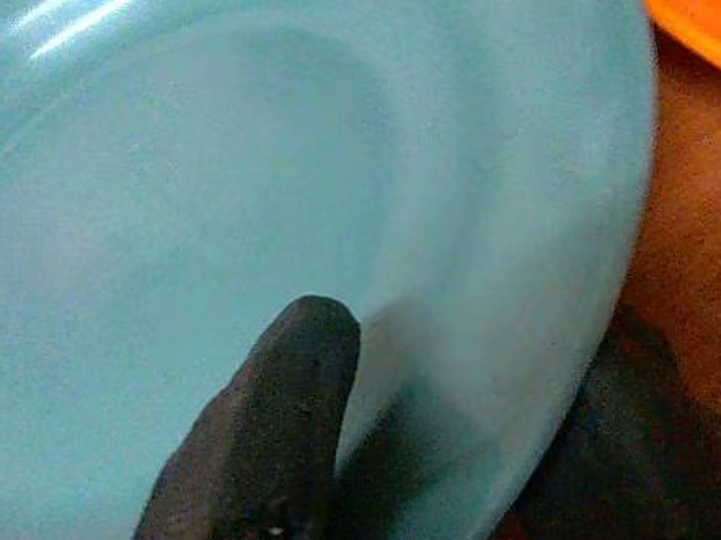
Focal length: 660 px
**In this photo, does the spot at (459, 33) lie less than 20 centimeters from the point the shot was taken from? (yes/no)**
yes

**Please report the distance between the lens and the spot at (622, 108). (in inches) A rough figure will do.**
4

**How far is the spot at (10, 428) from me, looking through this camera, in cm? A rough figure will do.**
14

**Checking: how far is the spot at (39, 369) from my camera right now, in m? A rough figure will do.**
0.14

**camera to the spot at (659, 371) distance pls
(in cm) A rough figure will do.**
7

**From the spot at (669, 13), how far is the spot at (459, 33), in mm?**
38

